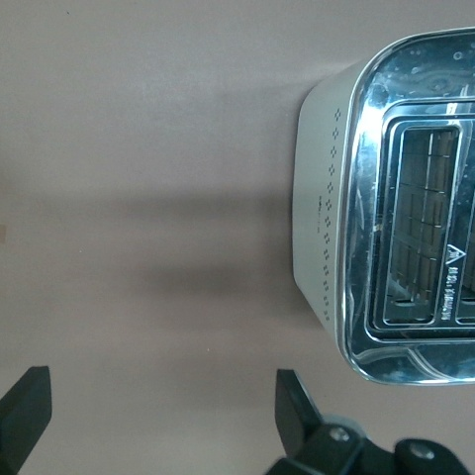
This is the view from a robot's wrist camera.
The approach-axis offset between the TCP and the chrome two-slot toaster seen at (408, 261) is 122 millimeters.
Judging by the wrist camera, the tool tip reaches alignment with the chrome two-slot toaster seen at (408, 261) by moving up.
I need to move sideways to line up with the chrome two-slot toaster seen at (408, 261), and the move is 173 millimeters to the right.
